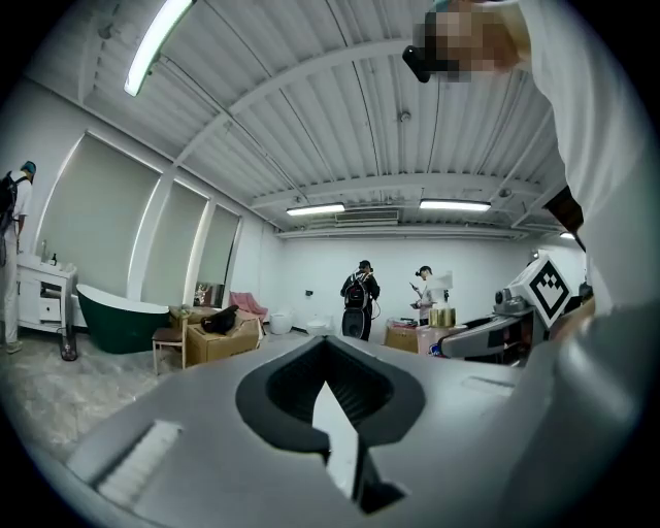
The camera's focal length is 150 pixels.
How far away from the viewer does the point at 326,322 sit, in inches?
135

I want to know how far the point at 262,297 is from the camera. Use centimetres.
401

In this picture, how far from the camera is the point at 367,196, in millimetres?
2877

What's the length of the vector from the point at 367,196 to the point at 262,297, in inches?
142

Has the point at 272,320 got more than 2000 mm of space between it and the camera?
Yes.

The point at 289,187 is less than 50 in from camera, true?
No.

